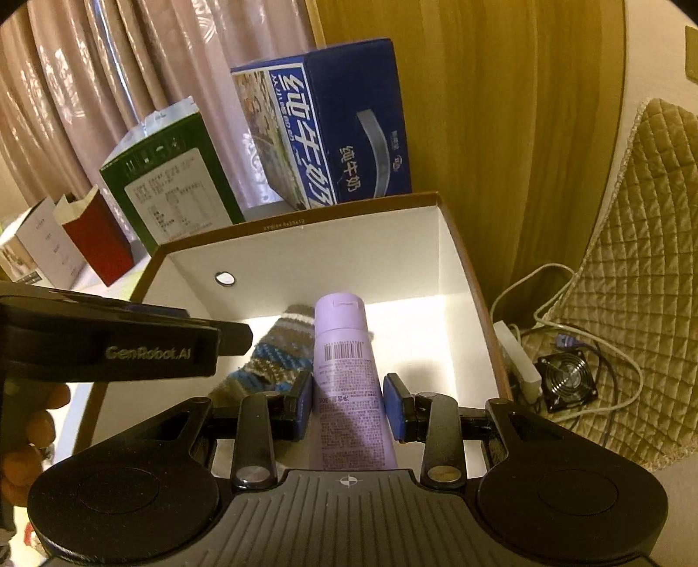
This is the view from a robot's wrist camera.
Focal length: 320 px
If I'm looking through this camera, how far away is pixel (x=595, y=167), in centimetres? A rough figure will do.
Approximately 44 centimetres
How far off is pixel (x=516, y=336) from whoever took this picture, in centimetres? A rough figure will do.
Approximately 61 centimetres
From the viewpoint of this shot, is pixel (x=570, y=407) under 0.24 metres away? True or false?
False
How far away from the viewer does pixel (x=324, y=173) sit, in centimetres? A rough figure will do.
Approximately 29 centimetres
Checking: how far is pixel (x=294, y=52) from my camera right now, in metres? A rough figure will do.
Approximately 0.91 metres
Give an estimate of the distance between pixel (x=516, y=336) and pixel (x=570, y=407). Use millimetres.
Approximately 192 millimetres
